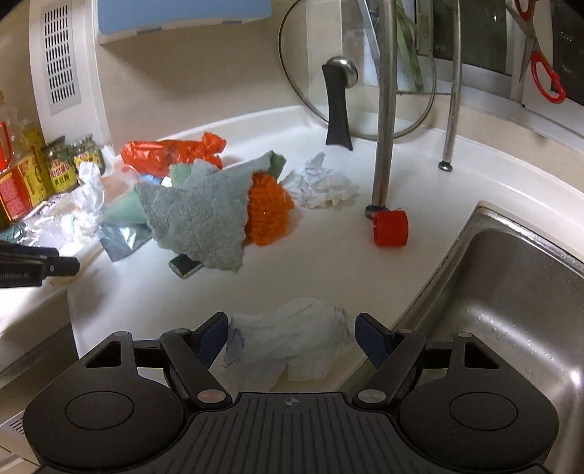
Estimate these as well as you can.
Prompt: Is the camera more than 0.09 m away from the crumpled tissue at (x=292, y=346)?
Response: Yes.

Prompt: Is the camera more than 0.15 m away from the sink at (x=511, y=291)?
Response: Yes.

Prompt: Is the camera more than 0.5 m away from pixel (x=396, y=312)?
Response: No.

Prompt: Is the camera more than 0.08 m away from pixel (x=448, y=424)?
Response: No.

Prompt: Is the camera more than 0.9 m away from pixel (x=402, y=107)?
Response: No.

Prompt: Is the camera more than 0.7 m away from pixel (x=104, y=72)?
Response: No.

